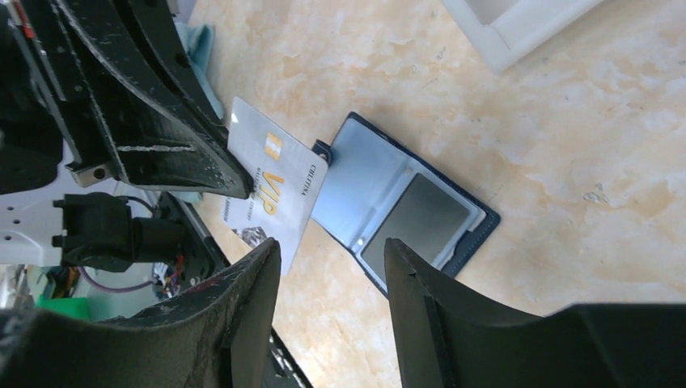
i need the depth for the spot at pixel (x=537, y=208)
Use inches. about 8.8 in
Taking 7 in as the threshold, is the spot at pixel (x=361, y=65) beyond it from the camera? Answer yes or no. yes
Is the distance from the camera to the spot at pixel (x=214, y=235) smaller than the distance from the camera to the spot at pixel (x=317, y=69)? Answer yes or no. no
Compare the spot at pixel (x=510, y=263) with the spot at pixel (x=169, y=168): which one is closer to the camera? the spot at pixel (x=169, y=168)
